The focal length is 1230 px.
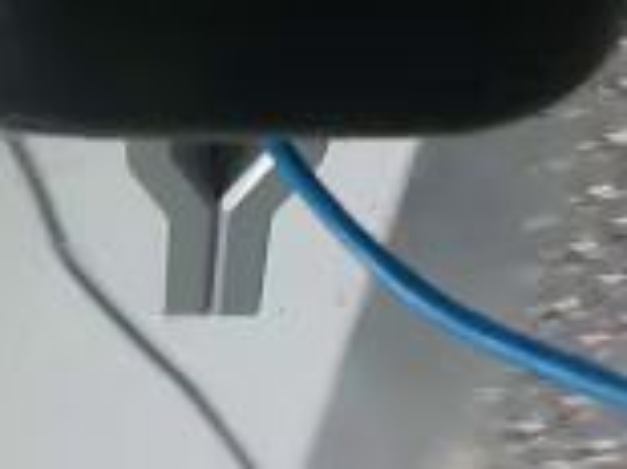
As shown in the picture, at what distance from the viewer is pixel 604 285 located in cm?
38.4

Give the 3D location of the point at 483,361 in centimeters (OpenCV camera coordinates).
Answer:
(5.1, 3.9, 38.6)

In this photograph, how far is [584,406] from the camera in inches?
14.54

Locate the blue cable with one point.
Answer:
(544,357)

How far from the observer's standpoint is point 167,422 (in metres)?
1.218

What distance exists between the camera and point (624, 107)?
410mm

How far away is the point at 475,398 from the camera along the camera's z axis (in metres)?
0.381

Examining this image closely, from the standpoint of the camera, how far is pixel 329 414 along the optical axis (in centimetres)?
39.5

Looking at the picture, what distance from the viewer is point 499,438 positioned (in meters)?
0.373

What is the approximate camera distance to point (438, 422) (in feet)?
1.250

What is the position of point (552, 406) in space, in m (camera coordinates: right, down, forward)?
(0.068, 0.050, 0.372)

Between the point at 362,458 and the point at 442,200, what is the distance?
91 mm
